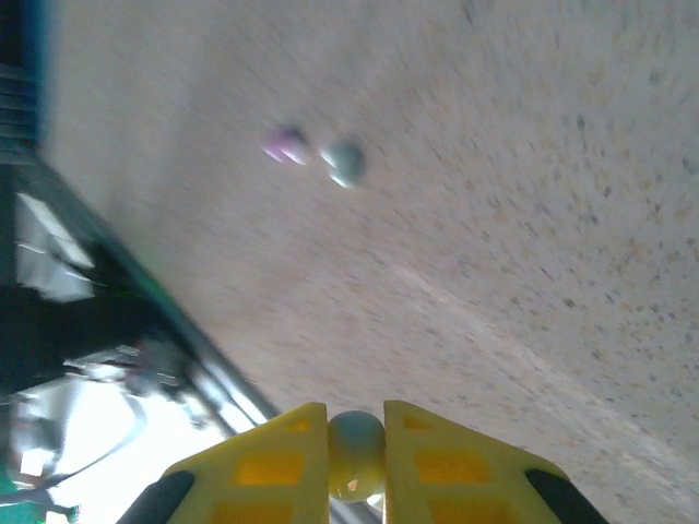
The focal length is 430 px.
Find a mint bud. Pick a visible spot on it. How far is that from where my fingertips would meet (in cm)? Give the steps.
Where the fingertips would meet: pixel (357, 425), depth ~ 9.3 cm
Mint bud: pixel (356, 457), depth ~ 8.3 cm
Forward = object depth - fingertip depth = 8.3 - 9.3 = -1.0 cm
Right of the fingertips ~ 0.0 cm
Down from the fingertips ~ 0.3 cm
Total distance = sqrt(forward**2 + right**2 + down**2) = sqrt((-1.0)**2 + 0.0**2 + 0.3**2) = 1.0 cm
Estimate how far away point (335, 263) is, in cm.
25.9
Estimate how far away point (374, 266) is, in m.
0.243
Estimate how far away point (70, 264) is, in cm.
50.6
